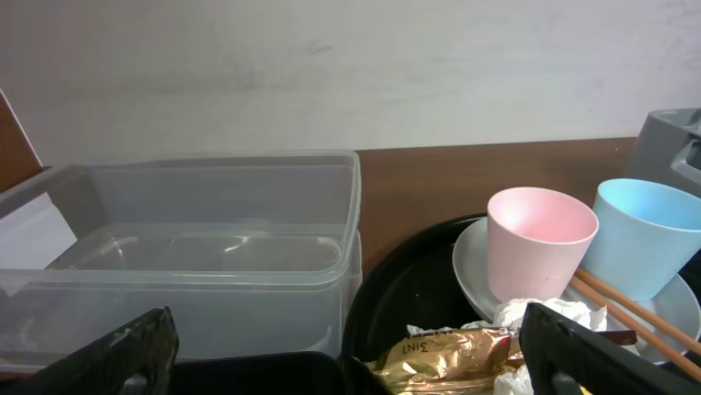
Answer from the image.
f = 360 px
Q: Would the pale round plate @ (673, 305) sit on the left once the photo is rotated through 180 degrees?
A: yes
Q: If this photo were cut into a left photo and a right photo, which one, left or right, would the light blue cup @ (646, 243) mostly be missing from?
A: left
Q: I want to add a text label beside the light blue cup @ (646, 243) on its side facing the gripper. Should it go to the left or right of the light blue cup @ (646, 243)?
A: left
